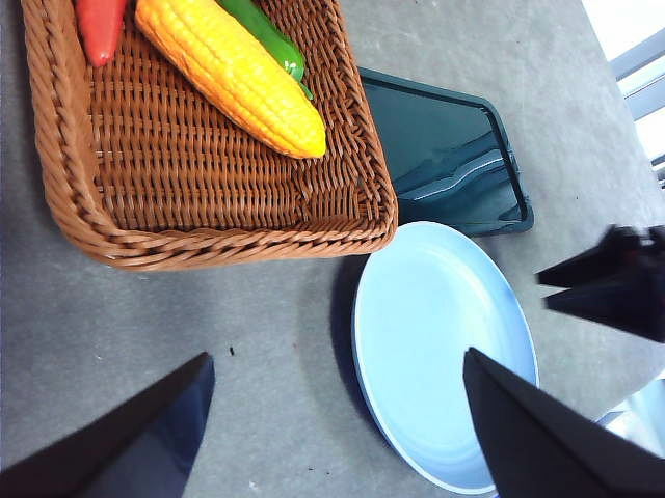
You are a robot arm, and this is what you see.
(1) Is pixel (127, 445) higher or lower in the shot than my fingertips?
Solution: lower
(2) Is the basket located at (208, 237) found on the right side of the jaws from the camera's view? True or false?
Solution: false
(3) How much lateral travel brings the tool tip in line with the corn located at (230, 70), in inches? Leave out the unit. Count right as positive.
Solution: -2.6
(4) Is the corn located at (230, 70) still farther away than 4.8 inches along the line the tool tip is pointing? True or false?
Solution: true
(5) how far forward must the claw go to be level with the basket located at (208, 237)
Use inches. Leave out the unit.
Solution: 4.1
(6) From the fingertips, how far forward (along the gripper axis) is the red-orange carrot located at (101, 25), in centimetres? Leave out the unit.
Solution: 18.1
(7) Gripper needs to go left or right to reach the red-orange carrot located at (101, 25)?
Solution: left
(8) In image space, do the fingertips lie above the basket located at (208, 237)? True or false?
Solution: false
